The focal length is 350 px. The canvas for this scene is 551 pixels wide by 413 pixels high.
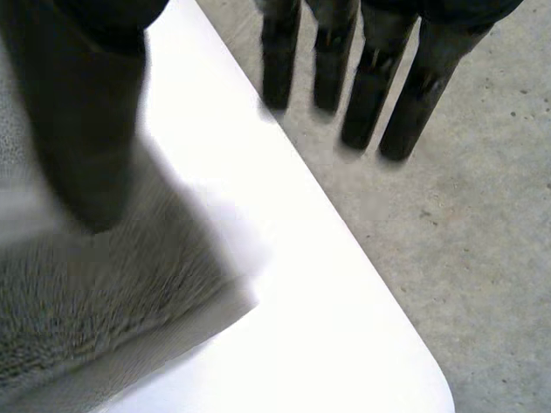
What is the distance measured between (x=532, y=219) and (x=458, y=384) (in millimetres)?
262

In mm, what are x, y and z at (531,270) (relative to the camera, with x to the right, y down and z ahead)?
(331, 82, 443)

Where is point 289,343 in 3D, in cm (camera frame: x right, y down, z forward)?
(1.3, 12.6, 31.6)

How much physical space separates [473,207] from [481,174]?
1.77 inches

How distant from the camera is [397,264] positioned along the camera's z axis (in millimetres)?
513

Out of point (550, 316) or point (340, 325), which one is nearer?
point (340, 325)

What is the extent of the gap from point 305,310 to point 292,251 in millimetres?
66

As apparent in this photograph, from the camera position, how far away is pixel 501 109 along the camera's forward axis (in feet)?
1.403

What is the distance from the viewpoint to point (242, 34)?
1.829ft

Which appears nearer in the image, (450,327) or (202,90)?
(202,90)

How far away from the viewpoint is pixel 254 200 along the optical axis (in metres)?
0.382

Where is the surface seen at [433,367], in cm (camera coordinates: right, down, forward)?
(22.6, 23.0, 49.1)

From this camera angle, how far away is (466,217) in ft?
1.524

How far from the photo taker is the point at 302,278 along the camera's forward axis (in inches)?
14.62

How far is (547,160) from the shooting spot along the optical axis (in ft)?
1.367

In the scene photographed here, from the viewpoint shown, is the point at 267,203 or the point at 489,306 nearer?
the point at 267,203

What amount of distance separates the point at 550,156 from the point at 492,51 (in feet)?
0.484

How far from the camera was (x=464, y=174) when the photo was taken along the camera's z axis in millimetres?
457

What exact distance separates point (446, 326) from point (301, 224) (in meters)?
0.272

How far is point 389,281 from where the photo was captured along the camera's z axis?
523 mm

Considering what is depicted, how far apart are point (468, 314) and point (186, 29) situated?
564 millimetres
